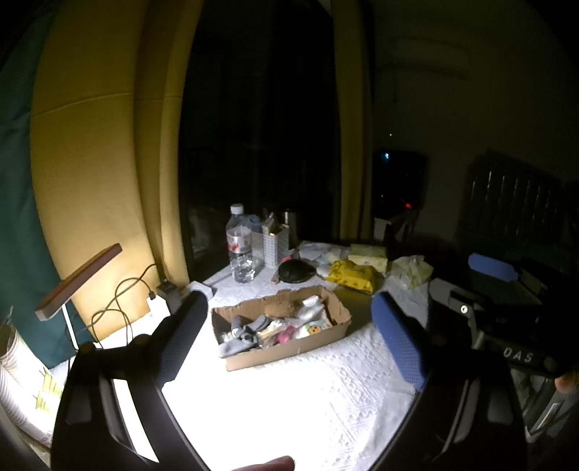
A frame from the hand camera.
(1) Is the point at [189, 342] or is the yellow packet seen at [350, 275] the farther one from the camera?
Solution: The yellow packet seen at [350, 275] sits farther back.
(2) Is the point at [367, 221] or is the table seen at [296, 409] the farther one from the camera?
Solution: The point at [367, 221] sits farther back.
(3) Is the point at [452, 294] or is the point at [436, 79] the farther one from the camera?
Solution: The point at [436, 79] sits farther back.
